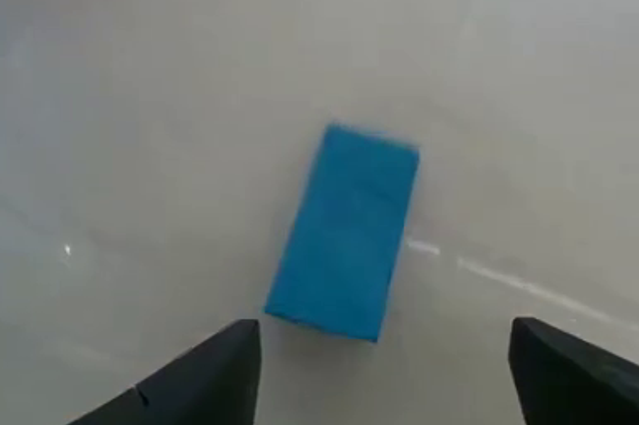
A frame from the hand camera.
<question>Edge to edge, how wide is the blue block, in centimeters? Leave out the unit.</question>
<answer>3.0</answer>
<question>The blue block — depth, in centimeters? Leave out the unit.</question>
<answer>15.0</answer>
